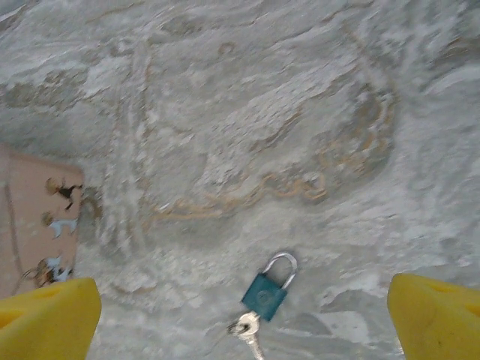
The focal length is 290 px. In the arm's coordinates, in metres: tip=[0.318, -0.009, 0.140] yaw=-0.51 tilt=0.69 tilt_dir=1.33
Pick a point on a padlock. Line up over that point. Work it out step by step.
Padlock: at (264, 296)
Going straight down, the gripper lands at: (280, 264)
Error right in the image ≈ -0.012 m
Error up in the image ≈ -0.022 m
Image right, in the arm's axes = (cos(yaw), sin(yaw)) = (cos(-0.51), sin(-0.51)) = (0.873, -0.488)
Image up, in the arm's axes = (-sin(yaw), cos(yaw)) = (0.488, 0.873)
Move = error right × image right + error up × image up = -0.012 × (0.873, -0.488) + (-0.022) × (0.488, 0.873) = (-0.021, -0.013) m
Goal = tip + move = (0.318, -0.009) + (-0.021, -0.013) = (0.297, -0.022) m
Distance to move = √((-0.021)² + (-0.013)²) = 0.025 m
Lined up before moving (within 0.02 m)? 0.025 ≥ 0.02, so no
